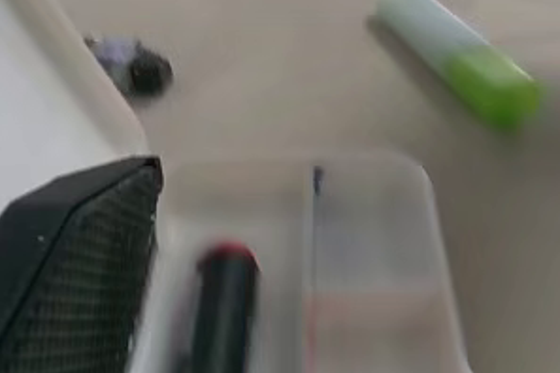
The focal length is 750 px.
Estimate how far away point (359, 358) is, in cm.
18.4
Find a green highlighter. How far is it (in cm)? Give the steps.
Location: (455, 53)
Edges: (436, 76), (476, 31)
Span in the image = √((476 − 436)² + (76 − 31)²) = 60 px
Real span ≈ 2.5 cm
Distance = focal length × real span ÷ span in the image = 750 × 2.5 ÷ 60 = 31.2 cm
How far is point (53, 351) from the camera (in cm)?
6.7
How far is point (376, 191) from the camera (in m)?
0.236
